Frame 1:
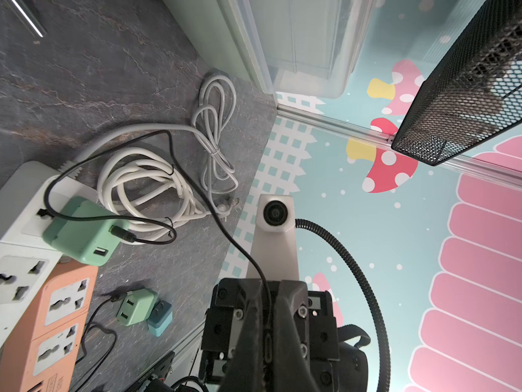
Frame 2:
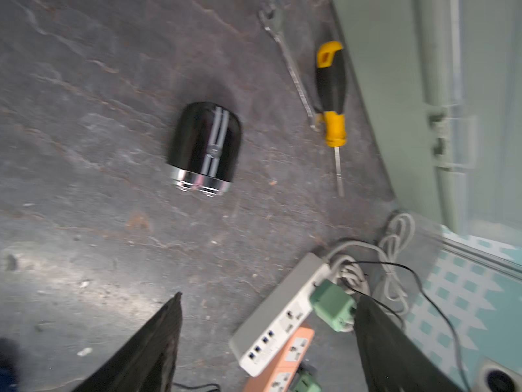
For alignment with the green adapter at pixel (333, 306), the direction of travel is right.
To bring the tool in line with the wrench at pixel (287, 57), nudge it right.
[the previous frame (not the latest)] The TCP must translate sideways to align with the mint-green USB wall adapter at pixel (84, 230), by 14.6 centimeters left.
